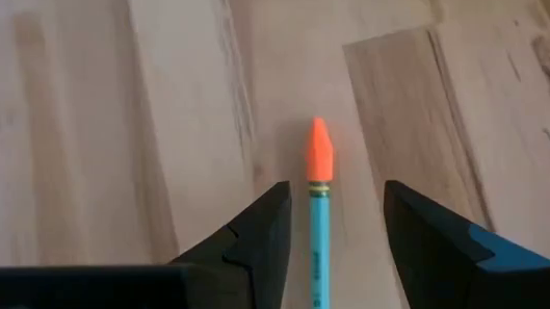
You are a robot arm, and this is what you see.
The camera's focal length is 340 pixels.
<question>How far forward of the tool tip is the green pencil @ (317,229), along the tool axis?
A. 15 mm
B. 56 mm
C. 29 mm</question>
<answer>A</answer>
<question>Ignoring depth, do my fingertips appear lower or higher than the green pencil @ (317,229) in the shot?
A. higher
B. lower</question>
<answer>A</answer>
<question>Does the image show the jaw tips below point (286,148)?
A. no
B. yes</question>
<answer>B</answer>
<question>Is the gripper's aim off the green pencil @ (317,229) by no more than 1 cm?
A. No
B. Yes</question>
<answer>A</answer>
